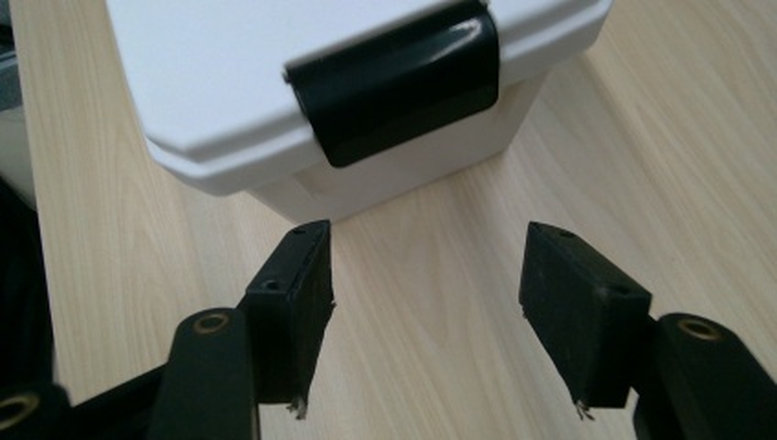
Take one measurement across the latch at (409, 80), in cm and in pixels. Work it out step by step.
Physical size ~ 6.5 cm
Opposite edges: (308, 119), (497, 48)
Size in pixels = sqrt((497 - 308)**2 + (119 - 48)**2) = 202 px
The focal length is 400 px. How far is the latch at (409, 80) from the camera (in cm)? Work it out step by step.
Distance = focal length * physical size / size in pixels = 400 * 6.5 / 202 = 12.9 cm
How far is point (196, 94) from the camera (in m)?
0.129
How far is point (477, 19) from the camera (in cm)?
12.8
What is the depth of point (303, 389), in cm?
7.7
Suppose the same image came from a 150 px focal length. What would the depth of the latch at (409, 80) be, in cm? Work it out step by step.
Distance = focal length * physical size / size in pixels = 150 * 6.5 / 202 = 4.8 cm
